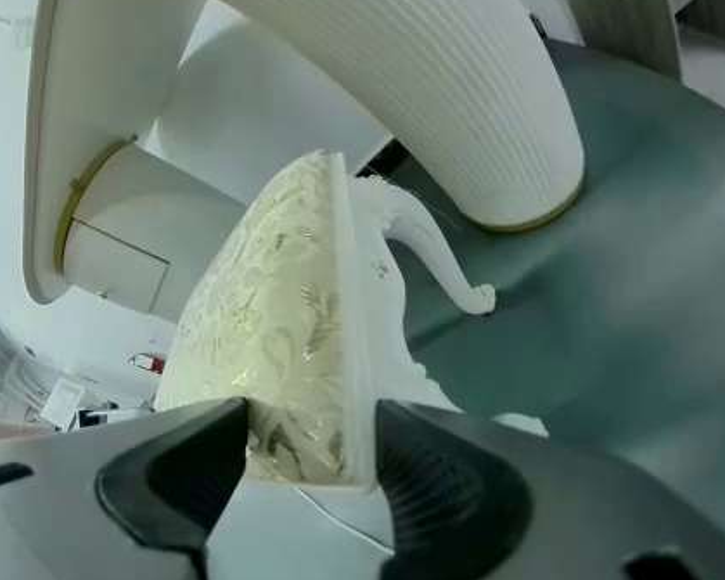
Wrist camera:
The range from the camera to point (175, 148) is 49 cm.
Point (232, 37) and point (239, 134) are 22 cm apart.
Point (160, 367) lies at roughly 165 cm from the camera.
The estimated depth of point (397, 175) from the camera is 70 cm.
